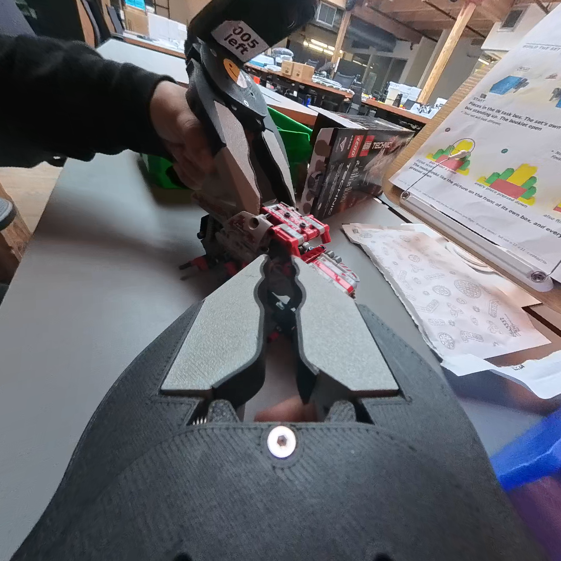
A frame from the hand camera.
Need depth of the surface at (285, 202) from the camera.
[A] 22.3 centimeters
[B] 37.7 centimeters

A

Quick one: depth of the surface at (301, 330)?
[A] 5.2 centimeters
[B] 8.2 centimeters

B

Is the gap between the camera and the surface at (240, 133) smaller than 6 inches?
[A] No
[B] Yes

A

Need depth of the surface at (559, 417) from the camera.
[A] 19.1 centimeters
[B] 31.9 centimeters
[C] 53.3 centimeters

A

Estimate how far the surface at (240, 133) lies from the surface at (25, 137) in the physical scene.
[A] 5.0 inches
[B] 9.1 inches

B

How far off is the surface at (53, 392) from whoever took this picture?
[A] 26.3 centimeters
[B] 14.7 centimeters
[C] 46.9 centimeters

B

